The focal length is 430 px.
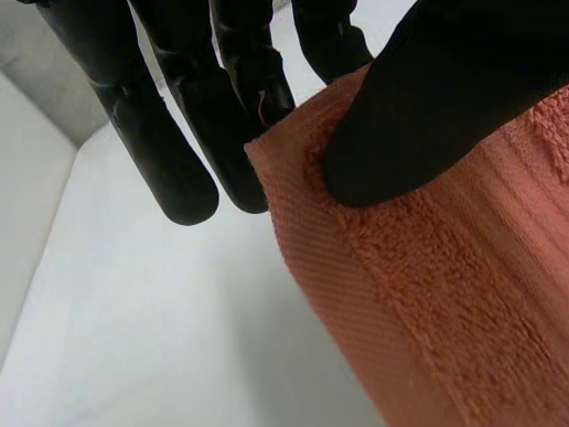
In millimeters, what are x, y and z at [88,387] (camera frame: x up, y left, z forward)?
(-111, 124, 278)

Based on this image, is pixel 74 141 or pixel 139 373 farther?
pixel 74 141

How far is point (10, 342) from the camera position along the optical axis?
366 mm

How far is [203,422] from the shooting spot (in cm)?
21.8

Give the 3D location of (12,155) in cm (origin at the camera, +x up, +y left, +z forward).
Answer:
(6.9, 32.2, 52.6)

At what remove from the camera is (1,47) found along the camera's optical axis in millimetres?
605

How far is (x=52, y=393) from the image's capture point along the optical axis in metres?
0.292

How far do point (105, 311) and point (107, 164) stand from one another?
277 mm

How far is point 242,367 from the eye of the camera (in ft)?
0.751

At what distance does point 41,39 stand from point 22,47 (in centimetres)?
2.8

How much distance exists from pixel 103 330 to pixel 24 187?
28.5cm

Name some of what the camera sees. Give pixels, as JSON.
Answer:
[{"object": "cloth", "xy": [480, 302]}]

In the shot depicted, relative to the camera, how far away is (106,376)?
0.276 meters

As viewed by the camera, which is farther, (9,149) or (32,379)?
(9,149)

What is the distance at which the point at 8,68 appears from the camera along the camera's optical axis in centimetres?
62.1

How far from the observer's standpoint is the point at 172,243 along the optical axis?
13.49 inches

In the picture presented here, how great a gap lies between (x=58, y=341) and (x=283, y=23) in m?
0.483

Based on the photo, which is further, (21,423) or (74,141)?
(74,141)
